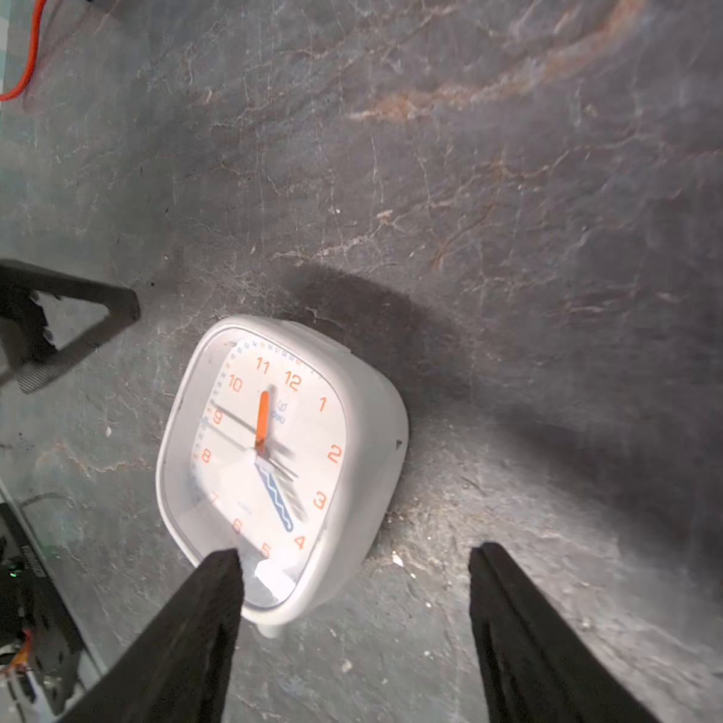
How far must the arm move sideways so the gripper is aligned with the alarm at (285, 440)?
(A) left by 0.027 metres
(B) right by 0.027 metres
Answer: A
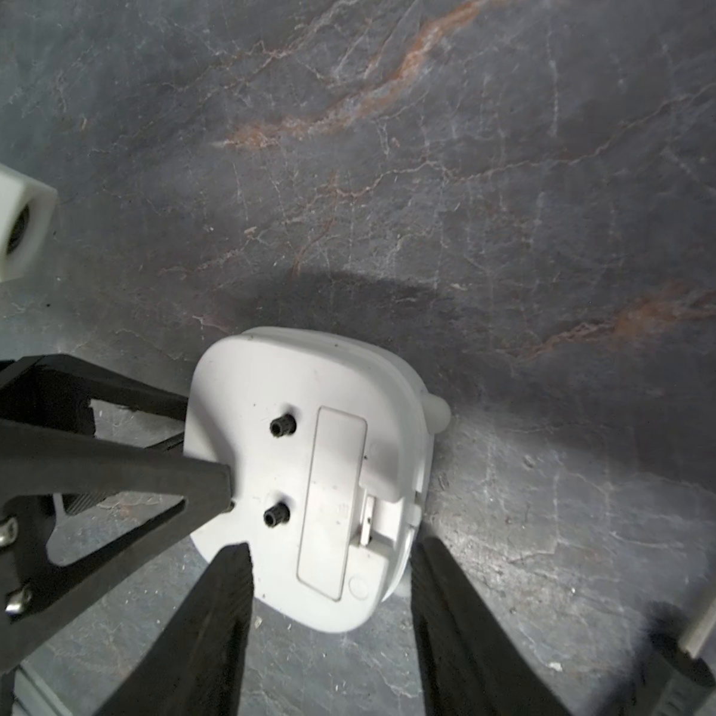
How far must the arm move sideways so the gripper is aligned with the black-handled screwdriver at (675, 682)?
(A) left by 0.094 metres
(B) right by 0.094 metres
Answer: B
